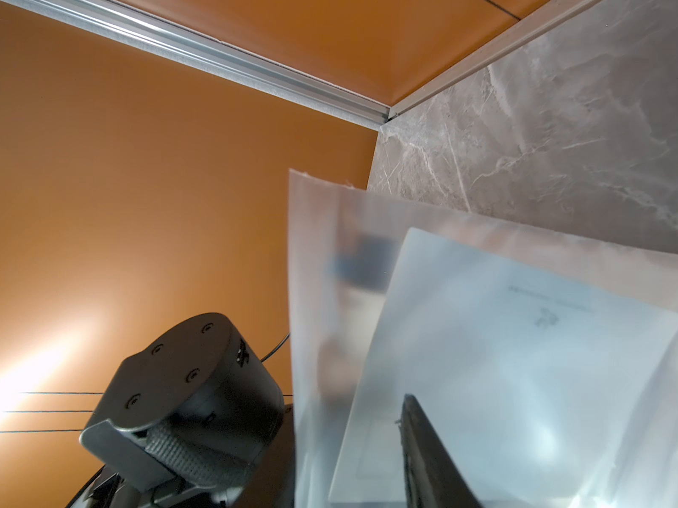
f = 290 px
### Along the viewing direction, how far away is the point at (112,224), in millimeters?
534

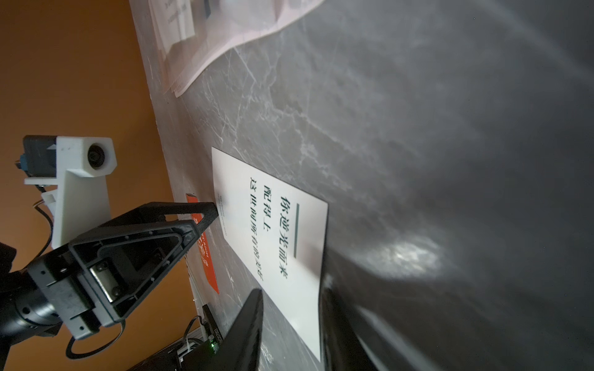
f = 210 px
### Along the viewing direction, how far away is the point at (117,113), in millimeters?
472

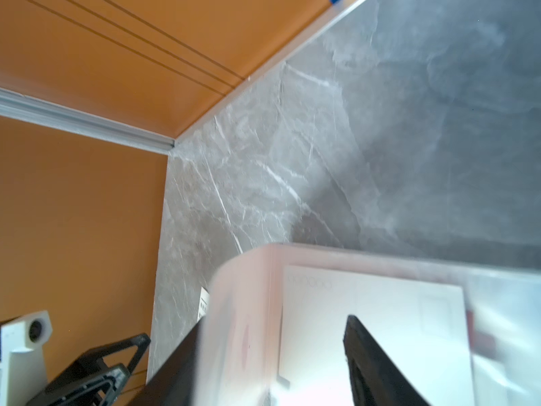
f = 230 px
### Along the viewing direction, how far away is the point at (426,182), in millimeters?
171

